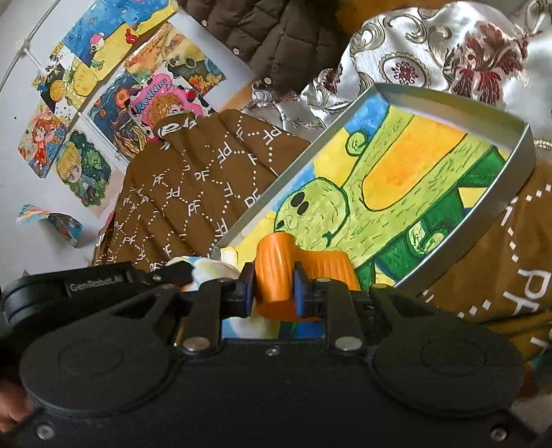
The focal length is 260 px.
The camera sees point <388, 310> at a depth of 7.2cm.
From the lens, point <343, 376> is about 4.7cm away.
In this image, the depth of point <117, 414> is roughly 3.2cm.
